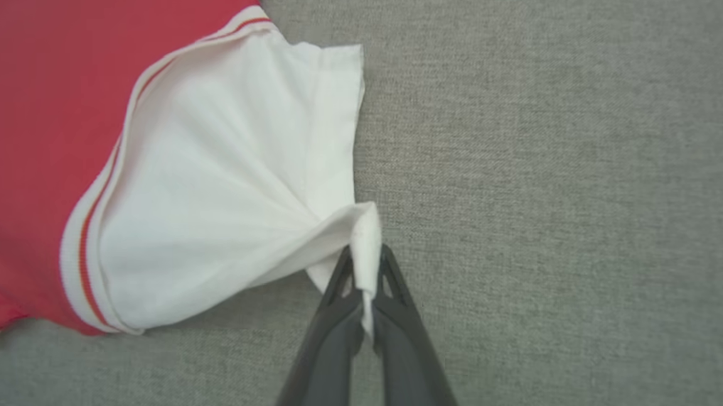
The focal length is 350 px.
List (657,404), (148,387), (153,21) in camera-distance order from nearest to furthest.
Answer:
(657,404) → (148,387) → (153,21)

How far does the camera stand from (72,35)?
0.567 ft

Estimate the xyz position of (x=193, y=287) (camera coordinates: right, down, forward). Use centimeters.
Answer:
(-6.0, 3.0, 12.1)

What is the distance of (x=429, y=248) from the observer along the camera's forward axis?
132 millimetres

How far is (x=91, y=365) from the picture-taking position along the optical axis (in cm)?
13.7

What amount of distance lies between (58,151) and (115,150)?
39 mm

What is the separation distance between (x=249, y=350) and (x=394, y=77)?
12.6cm

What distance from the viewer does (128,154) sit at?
13.5 centimetres

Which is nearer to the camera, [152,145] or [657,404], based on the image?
[657,404]

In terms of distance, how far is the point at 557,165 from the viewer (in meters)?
0.135

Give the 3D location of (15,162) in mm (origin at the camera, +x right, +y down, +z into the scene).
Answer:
(-156, -18, 150)

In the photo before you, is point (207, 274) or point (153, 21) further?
point (153, 21)

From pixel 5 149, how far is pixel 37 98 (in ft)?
0.093

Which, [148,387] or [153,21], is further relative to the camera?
[153,21]

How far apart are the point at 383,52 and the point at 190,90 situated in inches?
3.27

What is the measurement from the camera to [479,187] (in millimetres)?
136

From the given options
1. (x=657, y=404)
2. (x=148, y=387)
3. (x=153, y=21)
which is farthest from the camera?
(x=153, y=21)

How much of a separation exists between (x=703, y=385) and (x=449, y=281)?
8.8 cm

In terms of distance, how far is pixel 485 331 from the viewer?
121 mm

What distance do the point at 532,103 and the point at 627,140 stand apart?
0.038 m

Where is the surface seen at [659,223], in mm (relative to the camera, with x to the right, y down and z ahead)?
(107, 7, 125)

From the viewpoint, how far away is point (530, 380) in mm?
115

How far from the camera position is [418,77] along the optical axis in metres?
0.152
